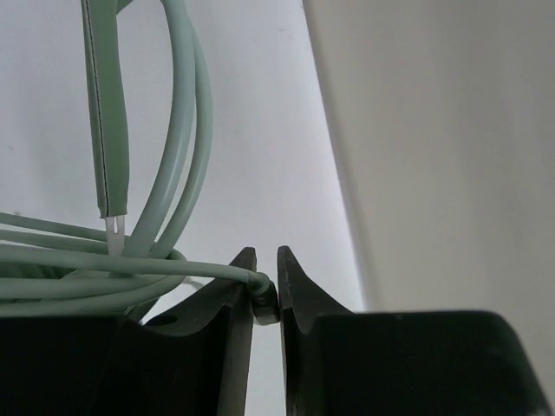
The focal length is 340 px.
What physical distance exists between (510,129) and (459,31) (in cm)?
14.4

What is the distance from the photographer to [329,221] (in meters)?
0.630

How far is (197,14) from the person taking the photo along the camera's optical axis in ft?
1.641

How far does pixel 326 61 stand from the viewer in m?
0.621

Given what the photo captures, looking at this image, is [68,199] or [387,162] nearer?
[68,199]

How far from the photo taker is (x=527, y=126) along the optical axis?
0.409m

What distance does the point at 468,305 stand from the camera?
0.524 metres

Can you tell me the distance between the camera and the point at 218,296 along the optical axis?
91 mm

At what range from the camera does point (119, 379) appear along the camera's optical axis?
0.033 m

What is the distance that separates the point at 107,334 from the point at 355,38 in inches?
24.67

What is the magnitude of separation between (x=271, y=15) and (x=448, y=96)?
32.4 centimetres

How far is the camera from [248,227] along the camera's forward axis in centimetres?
52.9

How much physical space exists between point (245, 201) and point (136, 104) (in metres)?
0.202

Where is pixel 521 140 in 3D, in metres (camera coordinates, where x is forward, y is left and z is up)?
(0.417, -0.299, 0.086)

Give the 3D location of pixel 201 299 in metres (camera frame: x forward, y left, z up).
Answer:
(0.089, 0.020, -0.023)

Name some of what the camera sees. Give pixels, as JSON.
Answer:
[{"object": "thin cable", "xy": [173, 270]}]

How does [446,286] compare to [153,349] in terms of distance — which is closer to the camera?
[153,349]
